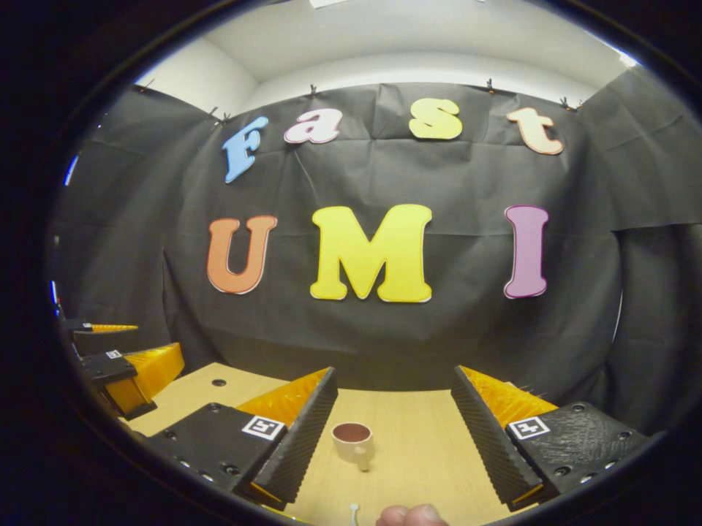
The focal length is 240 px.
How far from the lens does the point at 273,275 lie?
27.99 inches

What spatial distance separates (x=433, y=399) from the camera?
1.805 ft

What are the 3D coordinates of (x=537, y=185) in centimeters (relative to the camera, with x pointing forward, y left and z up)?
(52.1, -56.8, 29.0)

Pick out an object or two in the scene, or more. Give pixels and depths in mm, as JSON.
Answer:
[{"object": "cup", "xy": [352, 443], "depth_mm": 307}]

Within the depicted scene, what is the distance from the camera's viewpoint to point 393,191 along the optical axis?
2.146ft

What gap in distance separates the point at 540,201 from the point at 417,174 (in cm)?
40.1

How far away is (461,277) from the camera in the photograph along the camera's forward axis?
0.57 metres

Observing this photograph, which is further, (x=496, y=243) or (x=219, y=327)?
(x=219, y=327)

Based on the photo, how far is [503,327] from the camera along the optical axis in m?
0.54

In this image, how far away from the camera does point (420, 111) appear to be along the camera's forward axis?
66.3cm

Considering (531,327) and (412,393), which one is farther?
(412,393)

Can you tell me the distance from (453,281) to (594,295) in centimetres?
52.2

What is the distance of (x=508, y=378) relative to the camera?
54.4 cm

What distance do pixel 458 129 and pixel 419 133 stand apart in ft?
0.47

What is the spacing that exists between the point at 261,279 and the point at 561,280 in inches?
36.89

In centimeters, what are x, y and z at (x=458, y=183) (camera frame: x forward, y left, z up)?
(60.6, -31.0, 27.4)

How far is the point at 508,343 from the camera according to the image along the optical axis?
1.756ft
